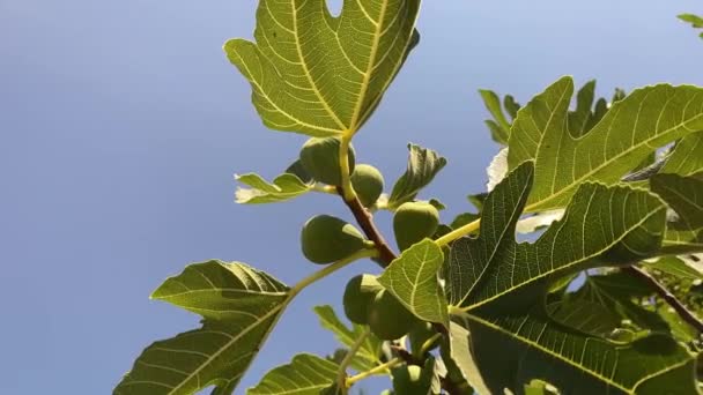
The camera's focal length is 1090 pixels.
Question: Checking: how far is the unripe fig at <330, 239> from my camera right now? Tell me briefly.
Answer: About 758 mm.

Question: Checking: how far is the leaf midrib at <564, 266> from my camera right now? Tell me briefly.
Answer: About 632 mm.

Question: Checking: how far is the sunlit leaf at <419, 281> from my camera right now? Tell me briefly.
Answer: About 629 mm.

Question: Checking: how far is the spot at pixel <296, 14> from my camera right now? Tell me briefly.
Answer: About 700 mm.

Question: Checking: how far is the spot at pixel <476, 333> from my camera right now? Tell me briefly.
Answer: About 652 mm.

